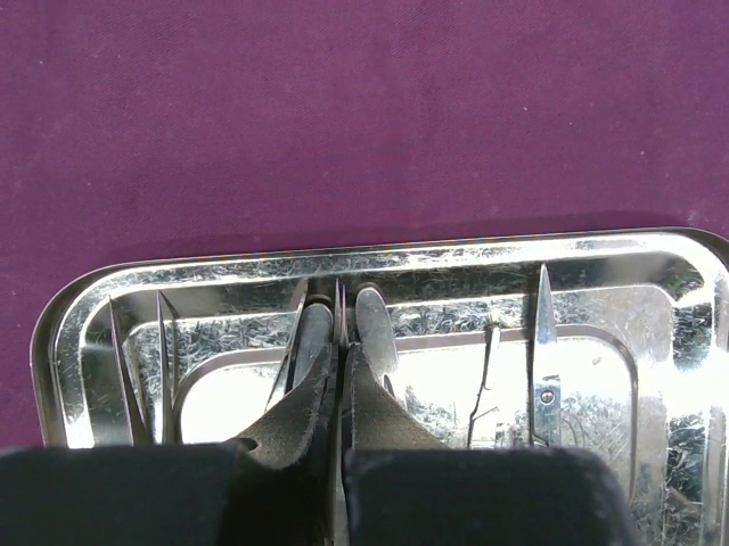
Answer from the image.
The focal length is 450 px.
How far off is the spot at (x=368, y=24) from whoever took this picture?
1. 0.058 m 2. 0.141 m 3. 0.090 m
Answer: 2
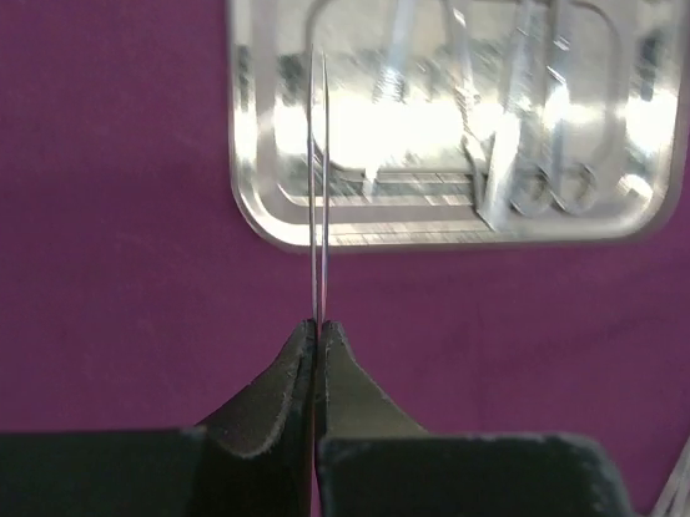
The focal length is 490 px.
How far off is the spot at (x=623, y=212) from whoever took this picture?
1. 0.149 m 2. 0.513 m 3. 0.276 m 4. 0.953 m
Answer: 3
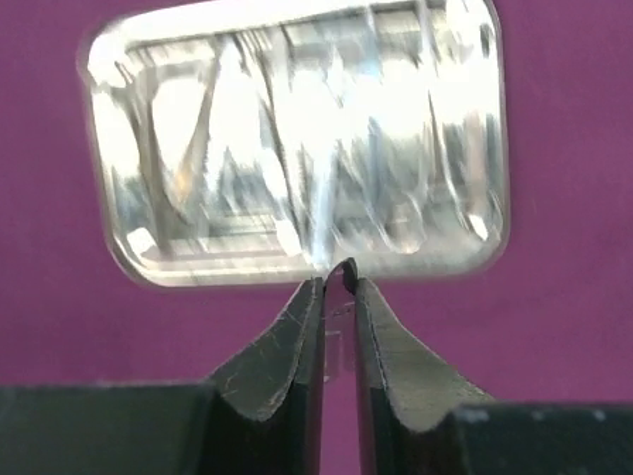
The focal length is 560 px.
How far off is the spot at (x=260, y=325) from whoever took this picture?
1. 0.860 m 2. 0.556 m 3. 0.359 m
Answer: 3
